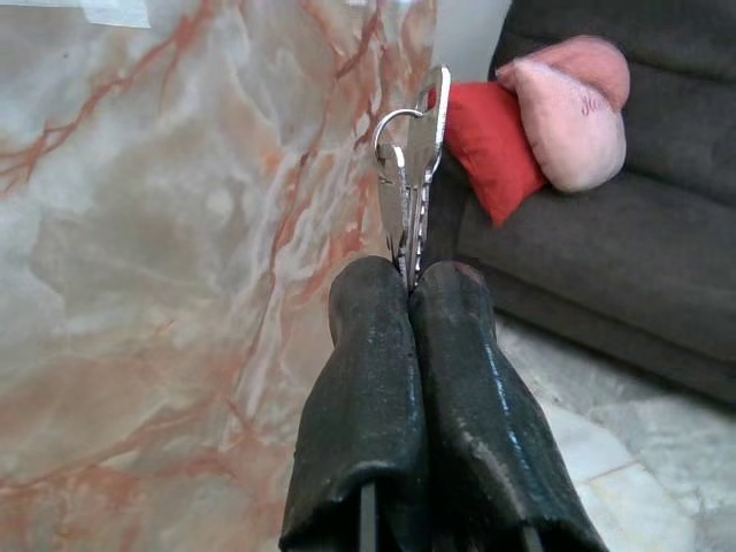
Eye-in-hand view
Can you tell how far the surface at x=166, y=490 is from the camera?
39.3 cm
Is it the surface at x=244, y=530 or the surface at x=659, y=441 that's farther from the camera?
the surface at x=659, y=441
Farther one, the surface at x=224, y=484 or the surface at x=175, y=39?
the surface at x=224, y=484
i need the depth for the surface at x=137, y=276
30.1 cm
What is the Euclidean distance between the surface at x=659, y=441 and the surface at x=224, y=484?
105.8 cm
